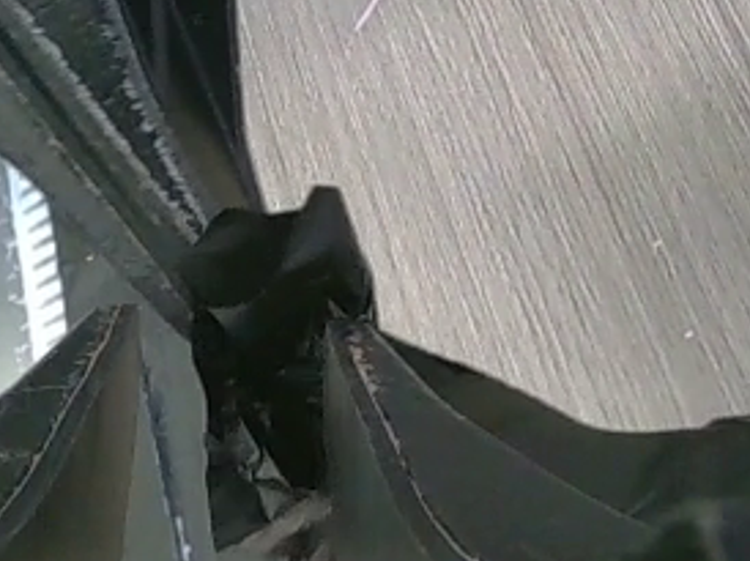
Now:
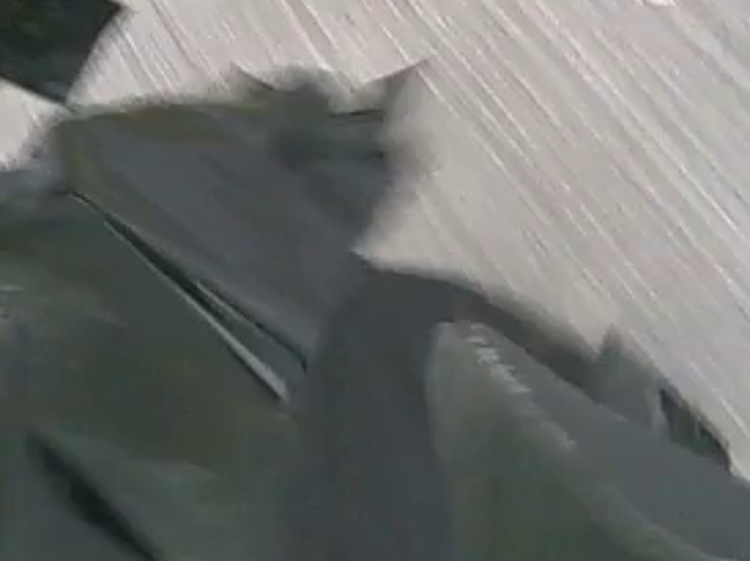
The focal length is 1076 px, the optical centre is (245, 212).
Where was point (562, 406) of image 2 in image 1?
on the gripper
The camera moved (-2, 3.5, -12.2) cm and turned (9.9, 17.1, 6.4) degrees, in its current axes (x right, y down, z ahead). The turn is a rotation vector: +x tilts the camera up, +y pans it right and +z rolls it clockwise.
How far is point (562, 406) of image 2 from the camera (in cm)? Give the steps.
Same point in image 1: it moves with the camera, so can't triangulate
Depth by eye: about 10.6 cm
